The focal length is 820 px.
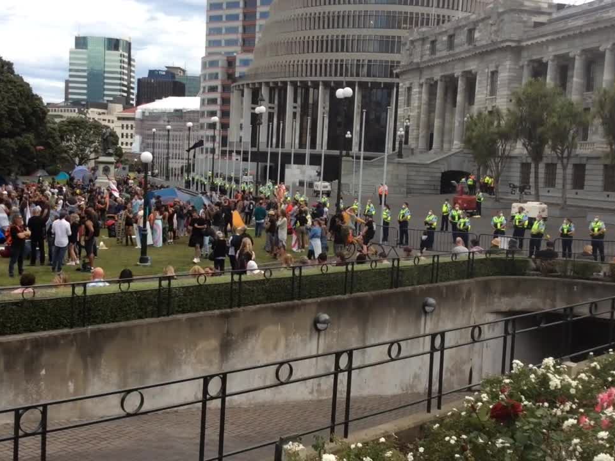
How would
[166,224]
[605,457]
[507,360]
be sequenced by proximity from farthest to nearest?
[166,224] → [507,360] → [605,457]

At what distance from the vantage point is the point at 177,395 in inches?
581

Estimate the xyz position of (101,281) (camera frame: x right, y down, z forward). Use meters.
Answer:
(-3.61, 0.89, 14.38)

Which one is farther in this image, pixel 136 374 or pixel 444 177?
pixel 444 177

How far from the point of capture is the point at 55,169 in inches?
2639

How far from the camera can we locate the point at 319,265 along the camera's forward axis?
719 inches

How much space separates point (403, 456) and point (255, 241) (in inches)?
1042

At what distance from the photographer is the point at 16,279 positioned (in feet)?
65.5

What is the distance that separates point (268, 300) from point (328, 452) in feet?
33.6

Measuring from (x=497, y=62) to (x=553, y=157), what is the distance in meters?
11.3

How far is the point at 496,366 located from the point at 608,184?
1585 inches

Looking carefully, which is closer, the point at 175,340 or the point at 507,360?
the point at 175,340

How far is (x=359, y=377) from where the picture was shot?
17814 mm

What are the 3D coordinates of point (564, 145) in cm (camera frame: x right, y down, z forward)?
(1557, -515, 4987)

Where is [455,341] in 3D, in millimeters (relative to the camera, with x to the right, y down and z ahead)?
(3816, 2860, 21147)

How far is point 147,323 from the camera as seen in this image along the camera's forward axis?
14.4 m

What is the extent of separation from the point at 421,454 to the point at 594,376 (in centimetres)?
283

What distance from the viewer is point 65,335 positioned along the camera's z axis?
1328 centimetres

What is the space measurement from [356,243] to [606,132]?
2337 centimetres

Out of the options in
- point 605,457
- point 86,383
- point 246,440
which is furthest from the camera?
point 86,383

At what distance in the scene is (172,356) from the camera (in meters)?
14.8

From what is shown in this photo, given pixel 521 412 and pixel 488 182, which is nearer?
pixel 521 412

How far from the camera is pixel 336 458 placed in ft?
20.4
